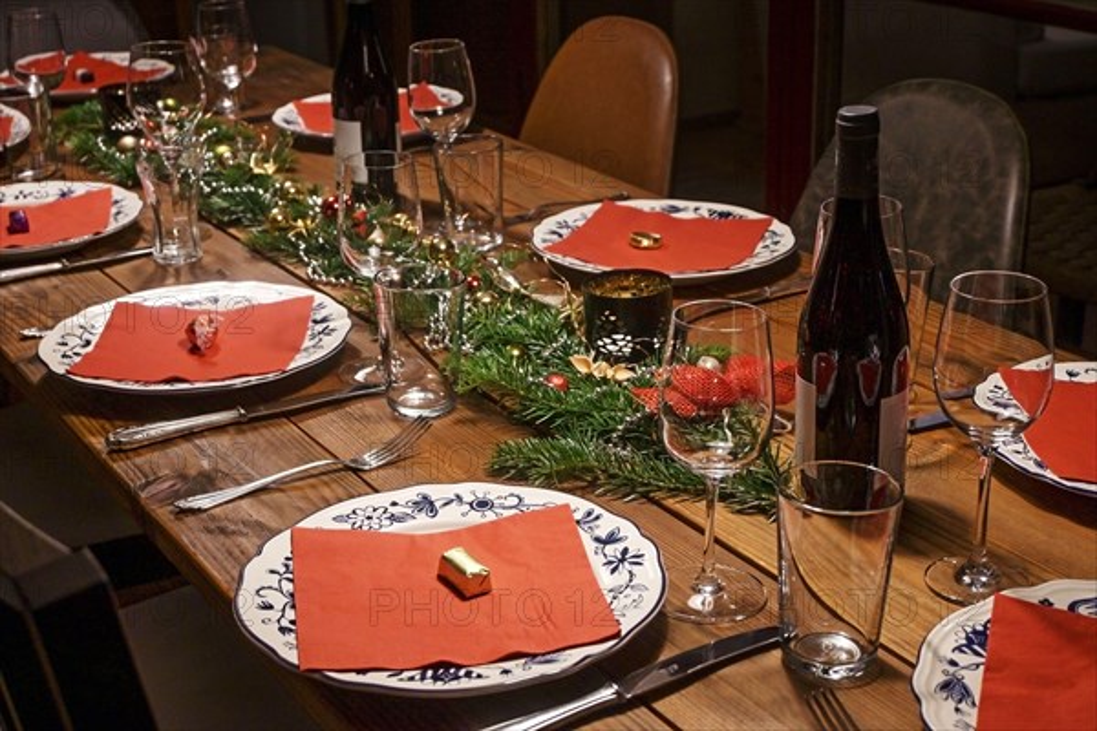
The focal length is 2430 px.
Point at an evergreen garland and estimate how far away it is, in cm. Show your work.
Position in the image: (490, 331)
Opposite edges: (90, 101), (770, 512)
Span in pixels = √((770 − 90)² + (512 − 101)²) = 795 px
Physical span ≈ 63.2 cm
Distance from the camera = focal length × physical span / span in pixels = 2430 × 63.2 / 795 = 193.2 cm
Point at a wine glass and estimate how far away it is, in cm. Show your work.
Position in the image: (984, 402)
Opposite edges: (969, 603), (1002, 275)
Span in pixels = √((1002 − 969)² + (603 − 275)²) = 330 px
Physical span ≈ 21.7 cm
Distance from the camera = focal length × physical span / span in pixels = 2430 × 21.7 / 330 = 159.8 cm
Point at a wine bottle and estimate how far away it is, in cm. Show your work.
Position in the image: (854, 322)
Opposite edges: (851, 461), (858, 106)
Span in pixels = √((858 − 851)² + (461 − 106)²) = 355 px
Physical span ≈ 24.3 cm
Distance from the camera = focal length × physical span / span in pixels = 2430 × 24.3 / 355 = 166.3 cm
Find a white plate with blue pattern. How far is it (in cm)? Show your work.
Position in the image: (452, 512)
Opposite edges: (236, 593), (664, 574)
Span in pixels = √((664 − 236)² + (593 − 574)²) = 428 px
Physical span ≈ 28.1 cm
Distance from the camera = focal length × physical span / span in pixels = 2430 × 28.1 / 428 = 159.5 cm
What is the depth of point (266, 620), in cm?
154.4
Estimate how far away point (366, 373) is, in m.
1.985
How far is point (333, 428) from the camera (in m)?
1.875
